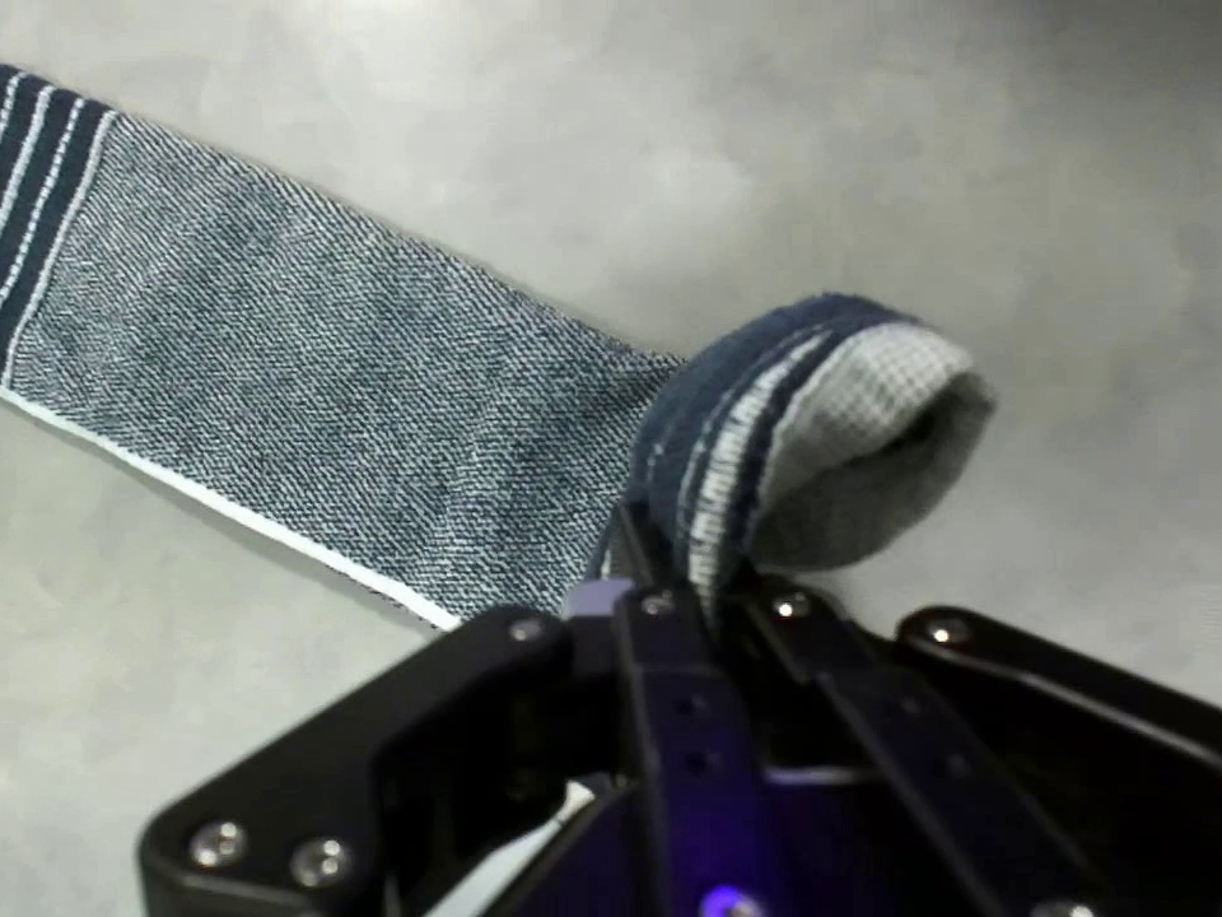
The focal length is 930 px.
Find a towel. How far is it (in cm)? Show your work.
Location: (355, 382)
Endpoints: (347, 576), (438, 247)
Size in pixels = sqrt((438 - 347)**2 + (576 - 247)**2) = 341 px
Real size ~ 15.2 cm
Depth = focal length * real size / size in pixels = 930 * 15.2 / 341 = 41.5 cm
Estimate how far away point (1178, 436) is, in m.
0.350
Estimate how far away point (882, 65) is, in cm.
38.3
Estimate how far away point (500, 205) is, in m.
0.419
